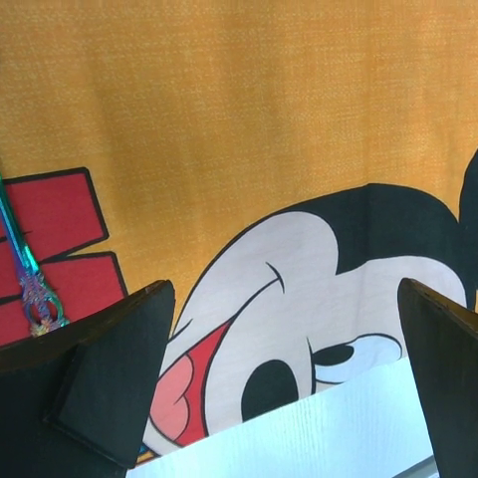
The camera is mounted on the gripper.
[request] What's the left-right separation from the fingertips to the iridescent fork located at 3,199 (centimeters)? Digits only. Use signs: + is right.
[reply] -11.3
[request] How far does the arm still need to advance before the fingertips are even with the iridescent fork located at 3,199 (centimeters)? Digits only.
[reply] 2.9
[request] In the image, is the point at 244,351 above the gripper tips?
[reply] no
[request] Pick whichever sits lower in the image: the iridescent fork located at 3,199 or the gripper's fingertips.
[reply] the gripper's fingertips
